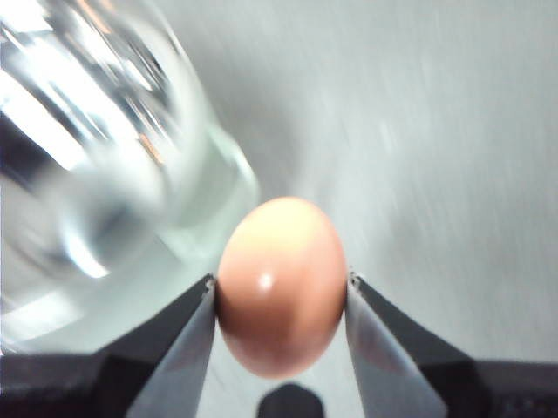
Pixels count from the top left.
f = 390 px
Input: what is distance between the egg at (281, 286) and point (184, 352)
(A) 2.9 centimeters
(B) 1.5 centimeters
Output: (A) 2.9 centimeters
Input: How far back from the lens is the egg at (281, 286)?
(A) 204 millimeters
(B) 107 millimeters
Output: (B) 107 millimeters
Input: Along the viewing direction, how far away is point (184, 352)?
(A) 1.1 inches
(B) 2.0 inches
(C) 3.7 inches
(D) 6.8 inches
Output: (C) 3.7 inches
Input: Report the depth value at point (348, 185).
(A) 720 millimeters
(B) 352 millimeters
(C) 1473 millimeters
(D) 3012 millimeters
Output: (B) 352 millimeters
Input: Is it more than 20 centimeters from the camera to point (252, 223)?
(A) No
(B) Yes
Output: (A) No
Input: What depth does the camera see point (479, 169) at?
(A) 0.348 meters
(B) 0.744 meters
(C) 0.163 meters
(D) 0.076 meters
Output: (A) 0.348 meters
